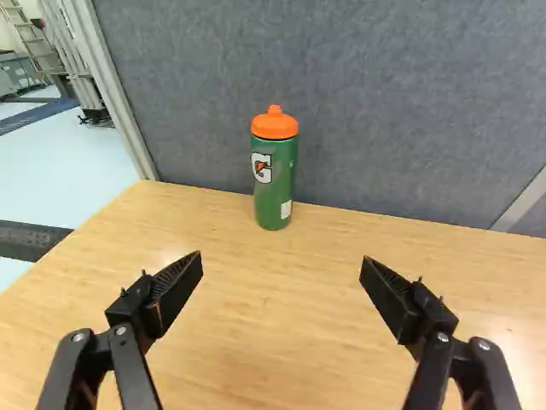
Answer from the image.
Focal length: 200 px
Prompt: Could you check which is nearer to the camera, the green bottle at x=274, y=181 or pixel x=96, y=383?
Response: pixel x=96, y=383

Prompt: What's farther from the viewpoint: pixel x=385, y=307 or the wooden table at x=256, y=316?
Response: the wooden table at x=256, y=316

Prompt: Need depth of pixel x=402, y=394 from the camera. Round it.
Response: about 0.22 metres

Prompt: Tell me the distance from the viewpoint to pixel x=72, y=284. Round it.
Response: about 0.31 metres

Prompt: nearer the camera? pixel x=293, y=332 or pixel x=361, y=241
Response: pixel x=293, y=332

